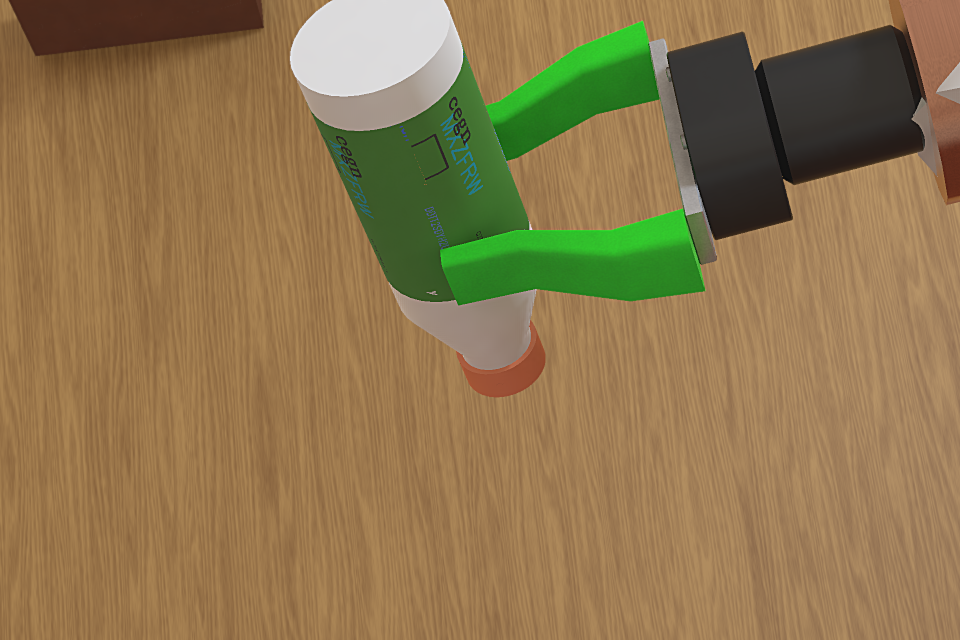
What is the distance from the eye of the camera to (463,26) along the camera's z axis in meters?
2.049

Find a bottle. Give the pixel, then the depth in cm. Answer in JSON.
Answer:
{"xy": [420, 170], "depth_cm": 75.8}

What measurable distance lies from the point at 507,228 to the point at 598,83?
6.7 centimetres

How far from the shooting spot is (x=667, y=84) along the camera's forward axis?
0.802 m

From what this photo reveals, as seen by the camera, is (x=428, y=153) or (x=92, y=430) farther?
(x=92, y=430)

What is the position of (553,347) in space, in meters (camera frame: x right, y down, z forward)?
(0.060, 0.022, 1.937)

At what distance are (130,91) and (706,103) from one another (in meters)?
1.331

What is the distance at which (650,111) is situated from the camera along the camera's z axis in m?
2.010

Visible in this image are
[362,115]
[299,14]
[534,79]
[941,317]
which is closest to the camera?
[362,115]

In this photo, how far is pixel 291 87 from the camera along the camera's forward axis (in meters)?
2.036

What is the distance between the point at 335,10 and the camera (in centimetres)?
76.5

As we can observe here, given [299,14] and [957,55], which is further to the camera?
[299,14]

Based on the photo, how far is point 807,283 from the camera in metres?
1.945

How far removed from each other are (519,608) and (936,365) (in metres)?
0.389

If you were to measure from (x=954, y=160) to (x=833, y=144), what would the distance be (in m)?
0.040

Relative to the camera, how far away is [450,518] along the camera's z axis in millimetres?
1889

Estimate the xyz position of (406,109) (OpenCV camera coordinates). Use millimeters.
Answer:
(-23, -65, 740)

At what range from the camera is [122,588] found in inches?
74.12
